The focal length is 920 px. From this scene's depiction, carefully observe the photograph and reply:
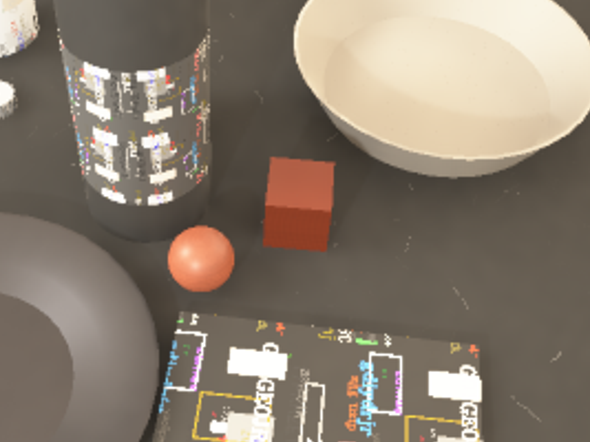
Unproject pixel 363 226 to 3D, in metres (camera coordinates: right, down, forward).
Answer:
(0.049, 0.004, 0.657)

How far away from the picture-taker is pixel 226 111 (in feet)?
2.374

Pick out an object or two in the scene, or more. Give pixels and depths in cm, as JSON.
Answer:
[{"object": "pan", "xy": [432, 58], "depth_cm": 77.3}, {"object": "book", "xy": [321, 436], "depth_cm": 54.1}, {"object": "cube", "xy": [299, 204], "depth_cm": 60.9}]

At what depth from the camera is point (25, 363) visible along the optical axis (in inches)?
22.34

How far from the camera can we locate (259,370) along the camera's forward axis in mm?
566

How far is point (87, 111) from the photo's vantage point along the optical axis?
0.553 metres

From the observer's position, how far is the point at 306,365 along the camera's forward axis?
570 mm

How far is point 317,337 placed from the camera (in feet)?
1.916

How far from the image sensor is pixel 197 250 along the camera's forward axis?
22.96 inches

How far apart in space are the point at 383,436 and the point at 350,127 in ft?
0.753

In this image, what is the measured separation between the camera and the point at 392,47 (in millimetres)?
779

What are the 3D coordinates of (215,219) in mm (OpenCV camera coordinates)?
(-56, -1, 653)
